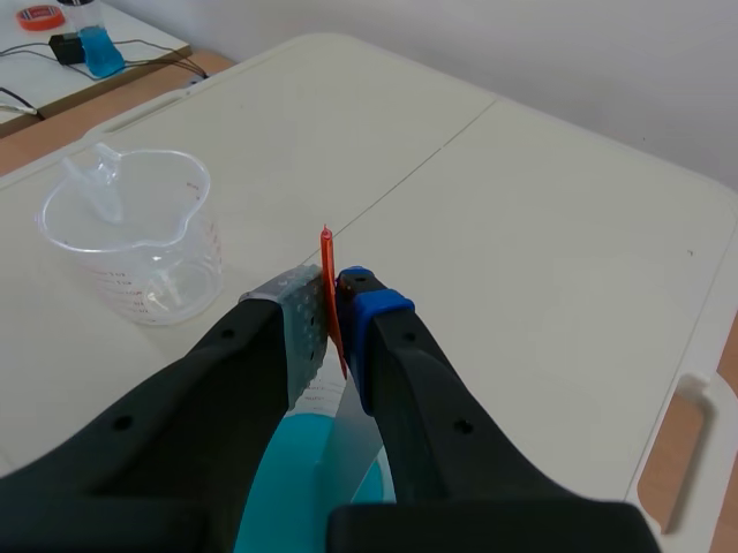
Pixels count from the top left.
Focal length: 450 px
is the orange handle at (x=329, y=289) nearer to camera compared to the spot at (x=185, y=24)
Yes

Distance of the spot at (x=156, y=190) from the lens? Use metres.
0.305 metres

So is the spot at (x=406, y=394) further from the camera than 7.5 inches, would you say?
No

